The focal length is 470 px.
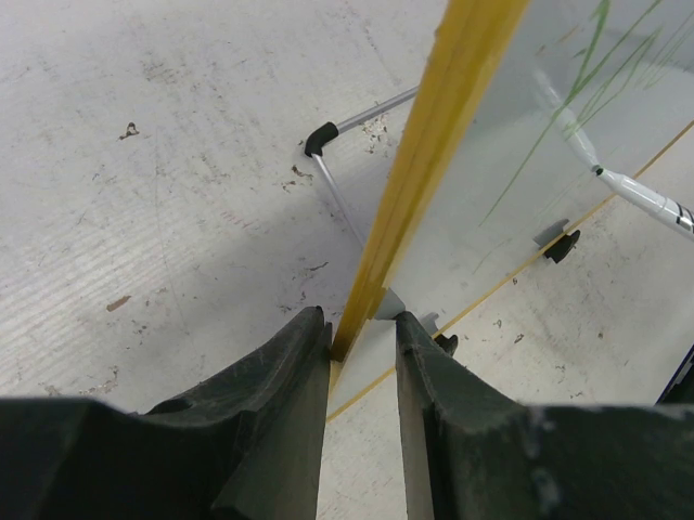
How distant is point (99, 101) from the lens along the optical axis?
0.834ft

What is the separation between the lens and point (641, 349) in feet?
1.368

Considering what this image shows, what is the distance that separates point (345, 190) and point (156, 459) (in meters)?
0.271

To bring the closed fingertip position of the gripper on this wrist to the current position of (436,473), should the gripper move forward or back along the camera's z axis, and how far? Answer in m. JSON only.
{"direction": "back", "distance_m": 0.100}

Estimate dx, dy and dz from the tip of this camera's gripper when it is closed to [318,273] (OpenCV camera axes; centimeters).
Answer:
(-2.2, -1.0, 14.5)

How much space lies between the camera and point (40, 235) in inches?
9.38

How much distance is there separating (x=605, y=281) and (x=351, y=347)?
0.356m

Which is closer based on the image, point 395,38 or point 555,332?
point 395,38

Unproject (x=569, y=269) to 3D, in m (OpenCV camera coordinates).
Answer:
(0.190, 0.008, 0.386)

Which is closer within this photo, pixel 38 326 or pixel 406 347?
pixel 406 347

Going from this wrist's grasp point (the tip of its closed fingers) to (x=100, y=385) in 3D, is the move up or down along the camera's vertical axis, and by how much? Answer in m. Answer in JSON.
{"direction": "down", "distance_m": 0.044}

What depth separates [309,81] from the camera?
0.997ft

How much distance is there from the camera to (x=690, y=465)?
0.029m

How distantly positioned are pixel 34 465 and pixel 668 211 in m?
0.216

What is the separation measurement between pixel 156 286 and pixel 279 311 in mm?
69

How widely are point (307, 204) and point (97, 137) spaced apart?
11.8 cm

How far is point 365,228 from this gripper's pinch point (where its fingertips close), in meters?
0.167

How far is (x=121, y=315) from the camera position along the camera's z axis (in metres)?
0.249

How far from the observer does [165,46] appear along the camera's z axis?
0.270 metres

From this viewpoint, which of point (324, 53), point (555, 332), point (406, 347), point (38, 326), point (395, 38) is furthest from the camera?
point (555, 332)

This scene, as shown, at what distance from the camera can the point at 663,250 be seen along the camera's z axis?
0.443 m

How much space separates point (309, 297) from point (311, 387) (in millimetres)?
184

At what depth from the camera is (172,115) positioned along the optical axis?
0.268 meters

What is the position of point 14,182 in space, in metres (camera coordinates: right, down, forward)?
(-0.160, -0.037, 0.236)

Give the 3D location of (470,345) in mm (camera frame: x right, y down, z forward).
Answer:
(90, 62, 337)

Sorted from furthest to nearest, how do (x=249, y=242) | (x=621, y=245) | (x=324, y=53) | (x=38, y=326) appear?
(x=621, y=245) > (x=324, y=53) > (x=249, y=242) > (x=38, y=326)

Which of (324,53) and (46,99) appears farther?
(324,53)
